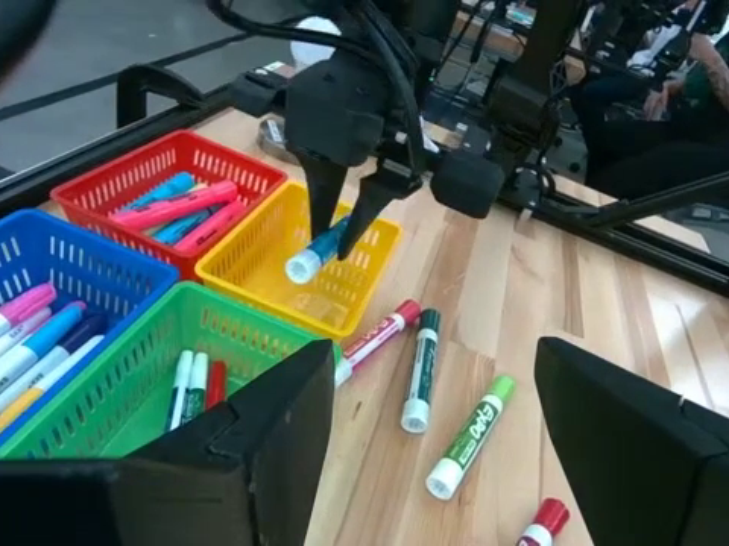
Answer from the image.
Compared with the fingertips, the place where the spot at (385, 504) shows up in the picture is lower.
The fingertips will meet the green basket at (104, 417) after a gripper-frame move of 172 millimetres to the left, 110 millimetres down and 130 millimetres forward.
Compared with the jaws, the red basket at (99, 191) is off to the left.
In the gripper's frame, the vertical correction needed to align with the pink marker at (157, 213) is 30 millimetres down.
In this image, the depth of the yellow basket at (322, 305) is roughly 421 millimetres.
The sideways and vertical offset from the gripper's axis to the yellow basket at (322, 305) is 73 millimetres to the left and 111 millimetres down.
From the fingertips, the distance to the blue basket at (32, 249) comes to 334 millimetres.
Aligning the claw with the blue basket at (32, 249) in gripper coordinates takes 253 millimetres to the left and 38 millimetres down.
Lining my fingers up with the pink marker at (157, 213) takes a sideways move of 202 millimetres to the left.
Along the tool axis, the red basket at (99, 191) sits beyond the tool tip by 284 millimetres.
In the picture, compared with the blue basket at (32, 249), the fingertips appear lower.
